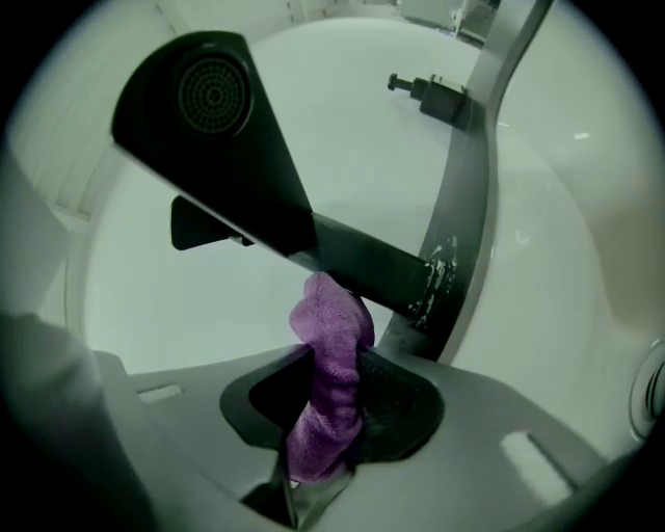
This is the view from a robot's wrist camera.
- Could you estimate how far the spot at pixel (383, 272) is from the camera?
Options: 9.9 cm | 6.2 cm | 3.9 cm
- 9.9 cm
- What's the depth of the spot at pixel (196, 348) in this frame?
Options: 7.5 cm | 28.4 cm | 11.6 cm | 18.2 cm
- 18.2 cm
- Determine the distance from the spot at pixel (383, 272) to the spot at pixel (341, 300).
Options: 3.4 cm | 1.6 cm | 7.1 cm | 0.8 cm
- 3.4 cm
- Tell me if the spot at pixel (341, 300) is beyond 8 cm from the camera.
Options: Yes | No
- Yes
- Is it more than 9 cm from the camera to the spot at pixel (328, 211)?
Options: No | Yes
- Yes
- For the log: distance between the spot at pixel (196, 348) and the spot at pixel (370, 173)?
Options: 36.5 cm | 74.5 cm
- 36.5 cm
